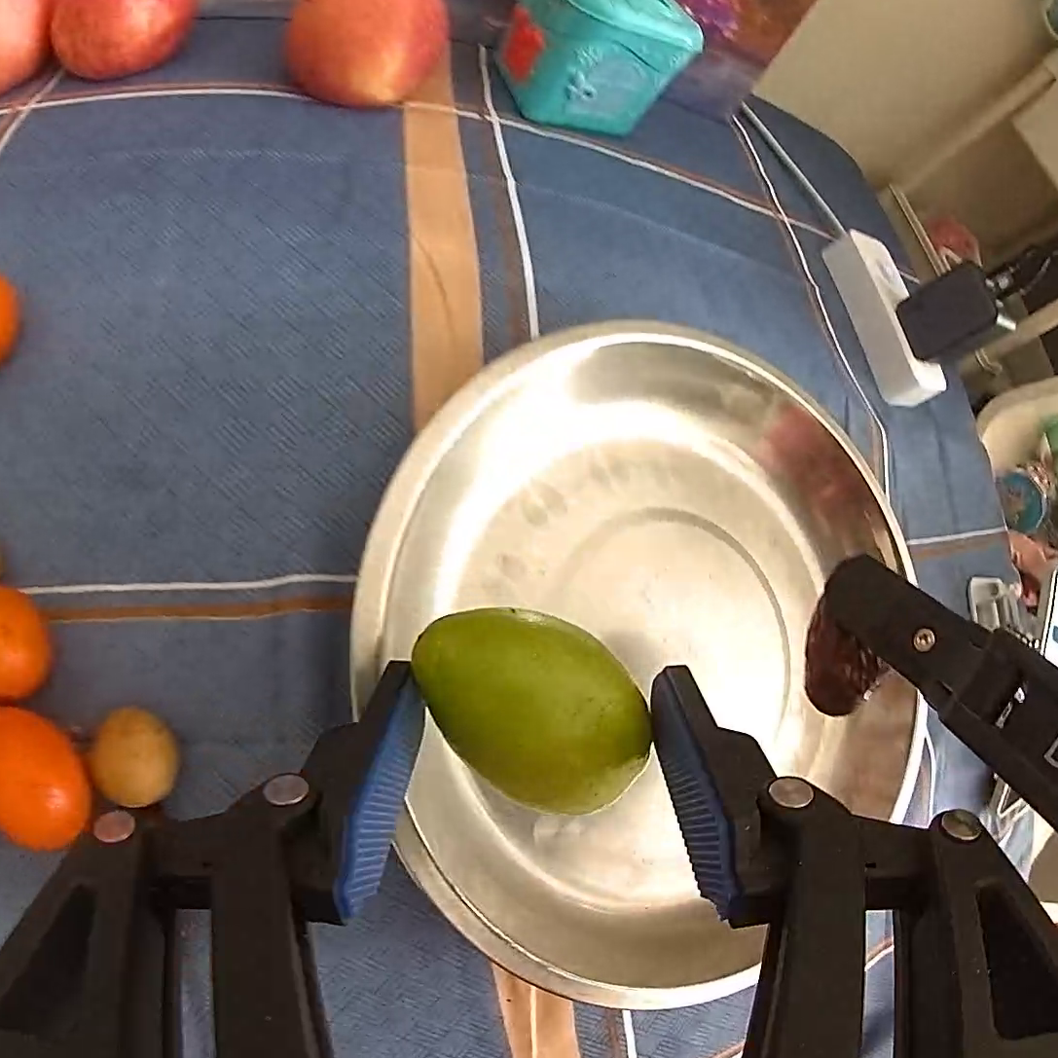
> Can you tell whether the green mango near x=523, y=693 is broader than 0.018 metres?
yep
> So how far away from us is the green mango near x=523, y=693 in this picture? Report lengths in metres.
Maybe 0.099 metres.
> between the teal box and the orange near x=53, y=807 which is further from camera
That's the teal box.
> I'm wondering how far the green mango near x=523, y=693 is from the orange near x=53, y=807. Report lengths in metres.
My estimate is 0.115 metres.
